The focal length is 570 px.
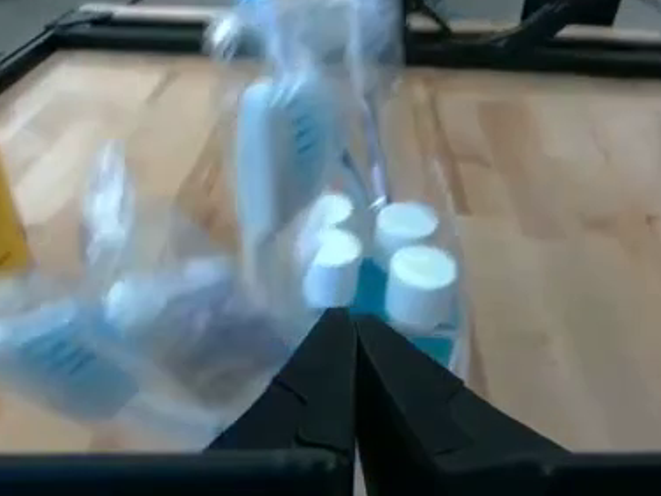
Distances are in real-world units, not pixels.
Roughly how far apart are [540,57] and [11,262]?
583 millimetres

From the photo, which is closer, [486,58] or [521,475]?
[521,475]

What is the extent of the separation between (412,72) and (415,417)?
63.2 cm

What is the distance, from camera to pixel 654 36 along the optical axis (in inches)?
26.33

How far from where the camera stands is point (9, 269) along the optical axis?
0.929 ft

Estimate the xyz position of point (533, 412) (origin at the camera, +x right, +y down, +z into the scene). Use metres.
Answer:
(0.105, 0.086, 0.304)

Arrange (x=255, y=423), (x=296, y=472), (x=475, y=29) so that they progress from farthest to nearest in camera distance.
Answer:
(x=475, y=29)
(x=255, y=423)
(x=296, y=472)

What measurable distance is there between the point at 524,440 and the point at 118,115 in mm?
535

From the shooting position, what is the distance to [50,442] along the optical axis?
26.6 cm

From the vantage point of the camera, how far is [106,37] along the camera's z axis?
63.2 cm

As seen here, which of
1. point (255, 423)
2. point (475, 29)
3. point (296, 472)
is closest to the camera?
point (296, 472)

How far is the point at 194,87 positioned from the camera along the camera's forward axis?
57.8 cm

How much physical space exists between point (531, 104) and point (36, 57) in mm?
539

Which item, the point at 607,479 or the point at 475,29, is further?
the point at 475,29

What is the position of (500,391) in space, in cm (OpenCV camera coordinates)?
(9.1, 7.7, 31.3)

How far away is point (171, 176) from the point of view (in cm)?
44.5

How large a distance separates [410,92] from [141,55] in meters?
0.31

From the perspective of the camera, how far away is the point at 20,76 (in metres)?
0.59

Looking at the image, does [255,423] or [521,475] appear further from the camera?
[255,423]

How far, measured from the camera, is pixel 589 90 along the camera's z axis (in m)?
0.63

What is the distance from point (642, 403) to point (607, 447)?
41mm

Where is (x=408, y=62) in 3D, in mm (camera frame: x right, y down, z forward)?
(89, -215, 659)

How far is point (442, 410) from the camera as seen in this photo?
0.225ft
